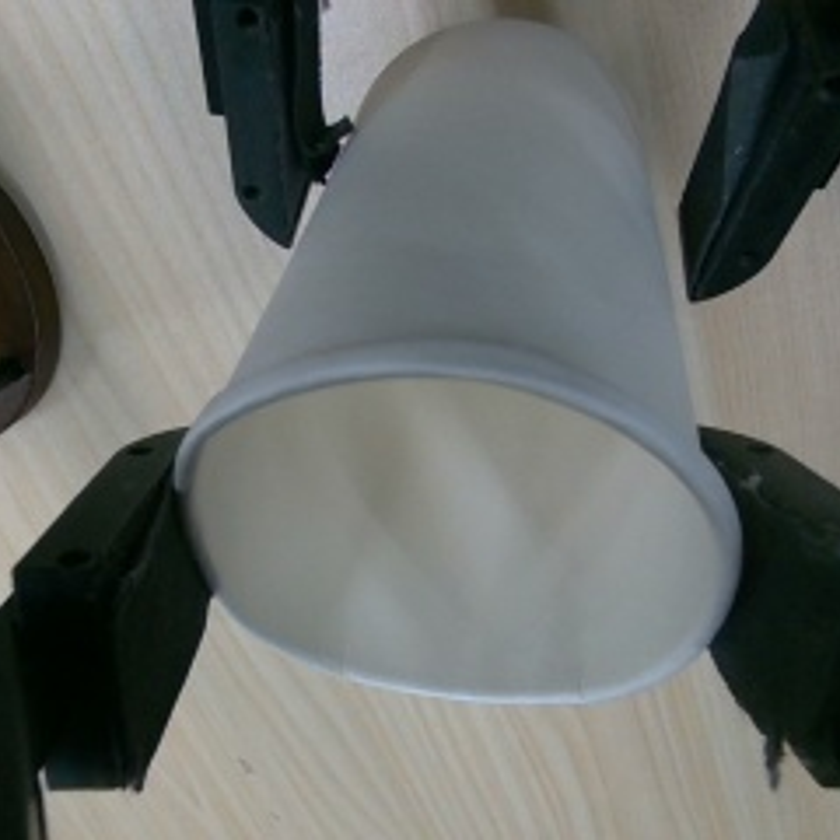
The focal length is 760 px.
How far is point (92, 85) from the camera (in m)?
0.19
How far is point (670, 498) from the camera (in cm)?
8.5
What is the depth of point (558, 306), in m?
0.07
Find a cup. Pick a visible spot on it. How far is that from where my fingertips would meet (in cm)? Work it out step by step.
Where the fingertips would meet: at (443, 470), depth ≈ 11.4 cm
Cup: at (456, 505), depth ≈ 10.8 cm
Ahead = object depth − fingertip depth = 10.8 − 11.4 = -0.6 cm
Right of the fingertips ≈ 0.1 cm
Down from the fingertips ≈ 0.5 cm
Distance = √(ahead² + right² + down²) = √((-0.6)² + 0.1² + 0.5²) = 0.8 cm
